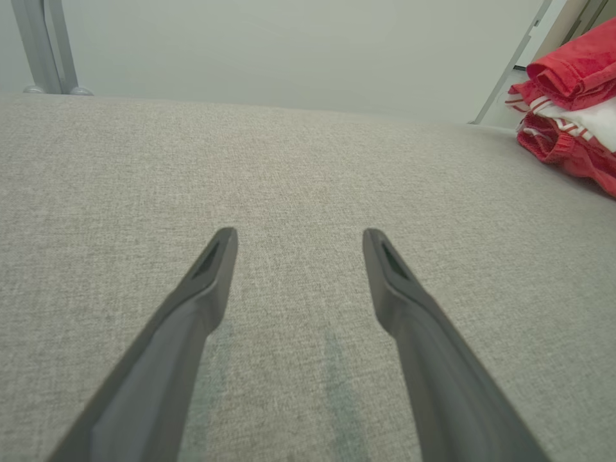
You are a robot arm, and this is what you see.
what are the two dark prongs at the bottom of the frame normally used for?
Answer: gripping and picking things up
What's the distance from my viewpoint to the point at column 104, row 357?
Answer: about 10.9 cm
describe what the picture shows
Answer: Two dark gripper fingers point out over a mostly bare grey speckled surface, with folded red and white cloth at the upper right and a pale wall behind.
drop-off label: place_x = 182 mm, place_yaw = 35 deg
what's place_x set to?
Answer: 182 mm
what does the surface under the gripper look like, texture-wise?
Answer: It's a grey, finely speckled surface that looks like woven fabric.
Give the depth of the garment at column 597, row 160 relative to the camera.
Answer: about 33.0 cm
